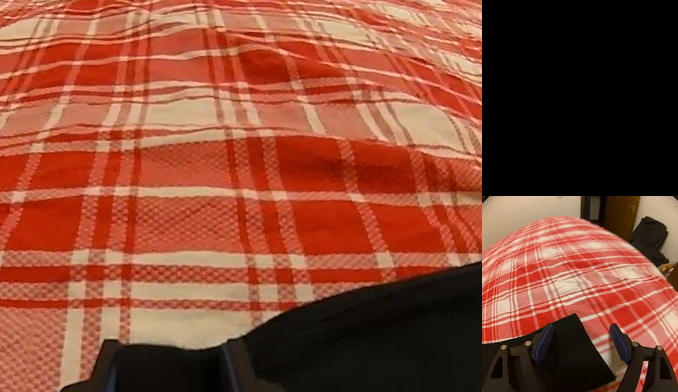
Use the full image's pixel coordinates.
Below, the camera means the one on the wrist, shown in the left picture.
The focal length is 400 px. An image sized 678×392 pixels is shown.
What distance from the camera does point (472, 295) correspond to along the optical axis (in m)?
0.139

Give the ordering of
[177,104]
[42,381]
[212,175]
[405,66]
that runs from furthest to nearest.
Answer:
[405,66] → [177,104] → [212,175] → [42,381]

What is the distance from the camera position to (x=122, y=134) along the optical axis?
8.31 inches

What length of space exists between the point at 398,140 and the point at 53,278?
20.3cm

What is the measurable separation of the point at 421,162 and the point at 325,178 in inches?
2.36

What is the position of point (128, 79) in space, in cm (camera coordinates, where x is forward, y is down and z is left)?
(26.3, -8.3, 7.6)

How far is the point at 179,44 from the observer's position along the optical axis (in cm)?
30.9

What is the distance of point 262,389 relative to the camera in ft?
0.284

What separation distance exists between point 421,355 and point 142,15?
0.373 metres

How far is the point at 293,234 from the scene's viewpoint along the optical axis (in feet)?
0.549

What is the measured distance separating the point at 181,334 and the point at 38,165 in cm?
12.2

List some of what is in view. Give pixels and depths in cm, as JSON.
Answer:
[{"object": "black pants", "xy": [474, 366], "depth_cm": 11.5}]

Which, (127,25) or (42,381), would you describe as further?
(127,25)

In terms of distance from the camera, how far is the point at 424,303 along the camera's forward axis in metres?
0.134

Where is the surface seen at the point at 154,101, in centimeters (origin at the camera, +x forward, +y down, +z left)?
(24.1, -6.0, 5.2)

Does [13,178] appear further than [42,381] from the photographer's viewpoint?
Yes

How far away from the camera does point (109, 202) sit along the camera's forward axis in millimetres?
171

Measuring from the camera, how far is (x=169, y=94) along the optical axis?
24.8 cm
